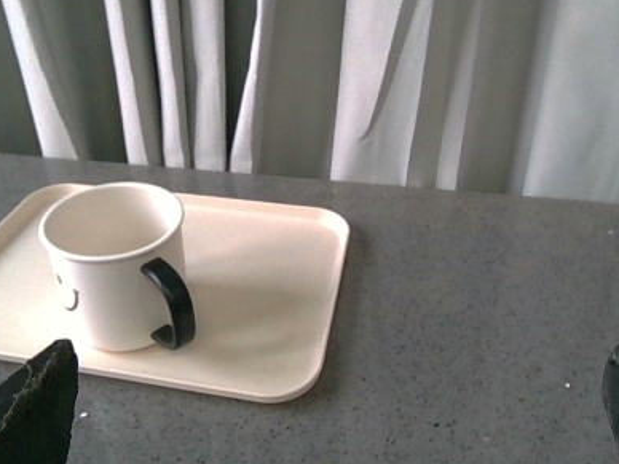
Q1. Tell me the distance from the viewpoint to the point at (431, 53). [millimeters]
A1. About 543 millimeters.

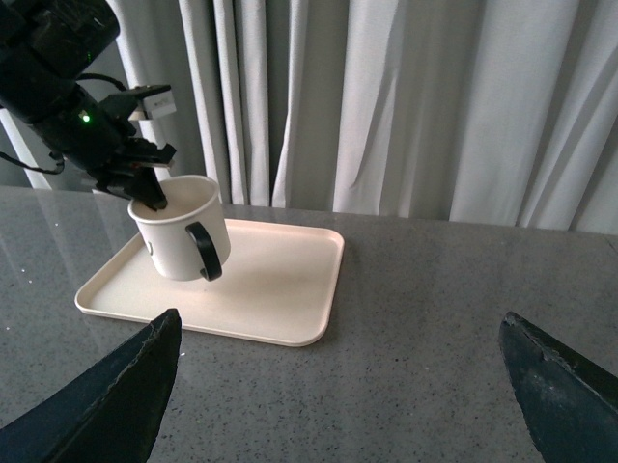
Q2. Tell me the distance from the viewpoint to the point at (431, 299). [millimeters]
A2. About 468 millimeters.

